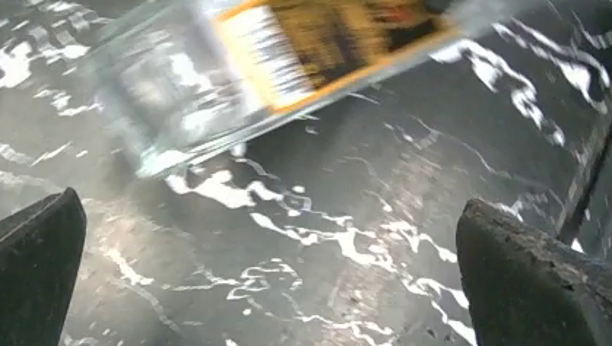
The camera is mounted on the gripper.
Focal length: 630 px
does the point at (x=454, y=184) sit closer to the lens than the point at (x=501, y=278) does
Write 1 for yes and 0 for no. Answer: 0
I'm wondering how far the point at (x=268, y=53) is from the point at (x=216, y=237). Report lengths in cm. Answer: Approximately 14.5 centimetres
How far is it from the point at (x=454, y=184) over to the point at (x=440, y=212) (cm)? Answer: Approximately 2.0 centimetres
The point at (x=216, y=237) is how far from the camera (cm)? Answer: Approximately 34.1 centimetres
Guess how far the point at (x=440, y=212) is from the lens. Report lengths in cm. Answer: Approximately 36.9 centimetres
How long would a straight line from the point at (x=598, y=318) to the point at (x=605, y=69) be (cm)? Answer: Approximately 37.1 centimetres
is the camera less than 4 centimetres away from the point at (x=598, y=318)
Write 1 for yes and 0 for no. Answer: 0
